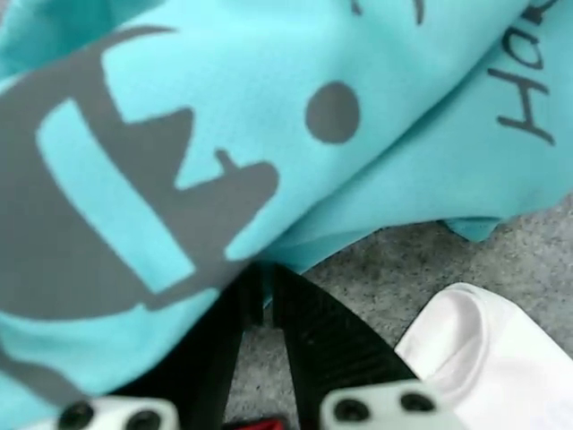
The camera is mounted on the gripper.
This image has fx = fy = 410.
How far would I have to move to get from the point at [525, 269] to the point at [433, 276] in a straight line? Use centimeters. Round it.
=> 3cm
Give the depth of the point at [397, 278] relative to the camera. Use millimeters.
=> 128mm
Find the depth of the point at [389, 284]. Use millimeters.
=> 128mm
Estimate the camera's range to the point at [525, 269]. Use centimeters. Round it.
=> 13cm
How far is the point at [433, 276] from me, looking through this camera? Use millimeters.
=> 129mm
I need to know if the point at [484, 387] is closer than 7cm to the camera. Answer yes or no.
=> no
